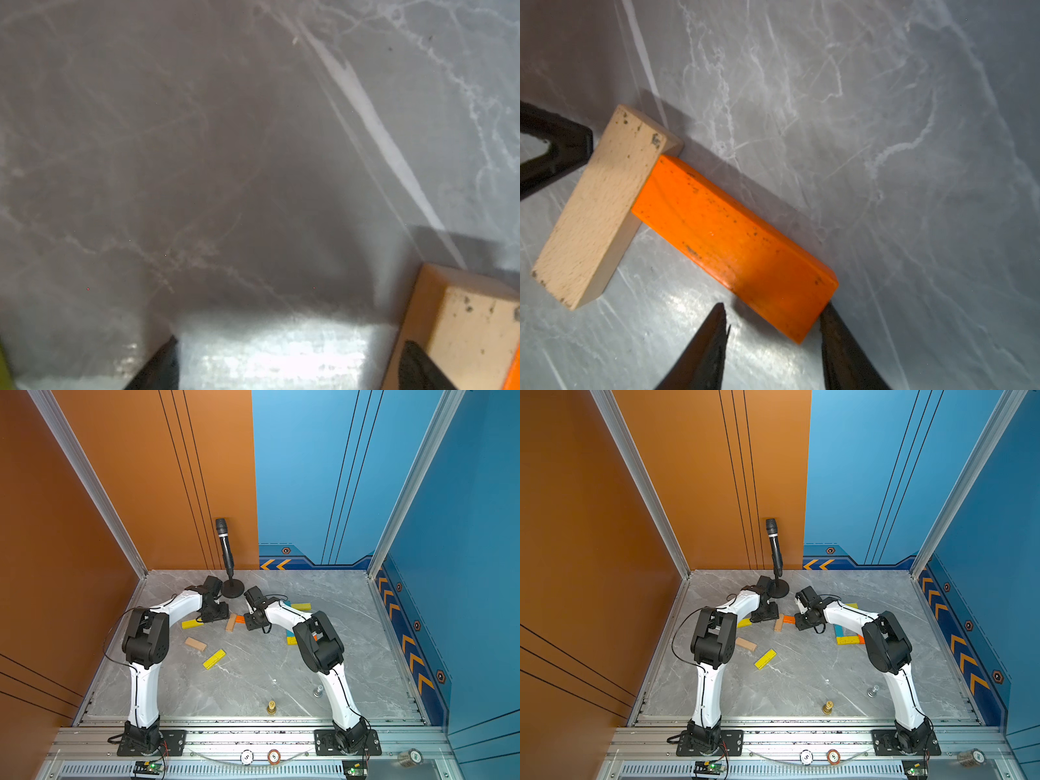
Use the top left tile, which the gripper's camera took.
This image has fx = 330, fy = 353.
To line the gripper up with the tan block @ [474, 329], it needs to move 0.05 m right.
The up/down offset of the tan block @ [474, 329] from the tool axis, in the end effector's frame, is 0.01 m up.
